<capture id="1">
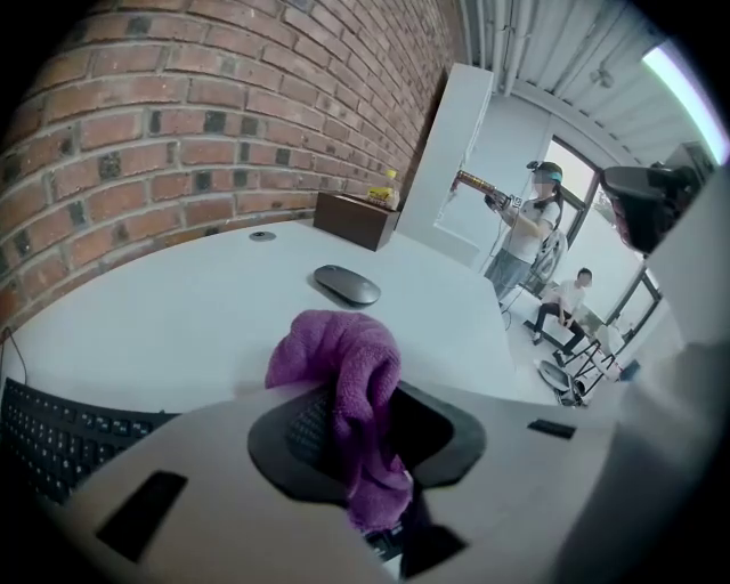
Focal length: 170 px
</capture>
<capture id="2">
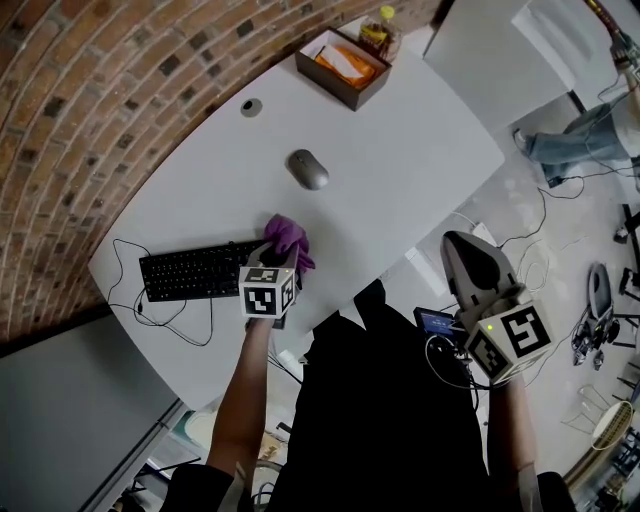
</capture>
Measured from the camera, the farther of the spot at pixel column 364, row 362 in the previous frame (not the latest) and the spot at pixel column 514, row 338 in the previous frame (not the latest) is the spot at pixel column 514, row 338 in the previous frame (not the latest).
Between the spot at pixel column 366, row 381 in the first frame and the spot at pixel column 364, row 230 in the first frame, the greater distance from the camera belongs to the spot at pixel column 364, row 230 in the first frame.
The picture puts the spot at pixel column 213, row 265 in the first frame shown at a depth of 22 cm.
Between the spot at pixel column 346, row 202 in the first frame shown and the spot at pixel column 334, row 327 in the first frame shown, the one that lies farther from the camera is the spot at pixel column 346, row 202 in the first frame shown.
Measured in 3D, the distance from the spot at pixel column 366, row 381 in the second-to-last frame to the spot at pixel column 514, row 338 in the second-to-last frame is 247 cm.
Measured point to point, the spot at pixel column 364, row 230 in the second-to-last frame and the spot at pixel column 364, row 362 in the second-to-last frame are 37 cm apart.
